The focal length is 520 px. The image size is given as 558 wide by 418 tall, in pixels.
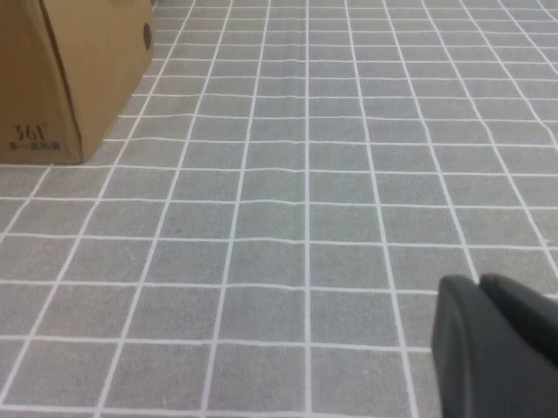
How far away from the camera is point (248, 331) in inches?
10.79

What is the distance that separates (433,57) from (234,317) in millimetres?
361

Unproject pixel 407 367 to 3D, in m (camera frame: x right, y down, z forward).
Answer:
(0.066, 0.074, 0.255)

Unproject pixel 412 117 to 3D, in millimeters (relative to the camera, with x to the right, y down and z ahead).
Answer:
(117, -81, 436)

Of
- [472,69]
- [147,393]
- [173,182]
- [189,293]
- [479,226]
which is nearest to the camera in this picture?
[147,393]

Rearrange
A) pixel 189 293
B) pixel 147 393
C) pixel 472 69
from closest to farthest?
1. pixel 147 393
2. pixel 189 293
3. pixel 472 69

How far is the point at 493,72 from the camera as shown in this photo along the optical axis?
489 mm

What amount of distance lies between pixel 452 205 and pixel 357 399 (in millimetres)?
161

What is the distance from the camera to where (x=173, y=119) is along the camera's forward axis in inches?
17.43

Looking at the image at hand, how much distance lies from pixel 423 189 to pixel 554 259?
3.63 inches

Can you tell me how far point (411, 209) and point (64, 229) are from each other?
0.226 metres

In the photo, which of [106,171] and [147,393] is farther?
[106,171]

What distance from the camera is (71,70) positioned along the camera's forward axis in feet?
1.188

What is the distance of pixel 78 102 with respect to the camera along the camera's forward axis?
1.226ft

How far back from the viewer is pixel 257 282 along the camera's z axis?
0.300 metres

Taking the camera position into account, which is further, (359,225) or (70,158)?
(70,158)

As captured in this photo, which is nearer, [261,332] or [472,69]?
[261,332]

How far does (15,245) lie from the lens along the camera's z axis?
1.077ft

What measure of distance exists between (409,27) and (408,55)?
0.230 feet

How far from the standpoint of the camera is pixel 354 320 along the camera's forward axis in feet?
0.911

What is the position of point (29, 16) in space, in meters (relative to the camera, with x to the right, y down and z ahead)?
(-0.146, -0.120, 0.319)

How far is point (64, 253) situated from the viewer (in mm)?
322

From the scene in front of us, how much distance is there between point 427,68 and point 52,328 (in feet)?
1.298
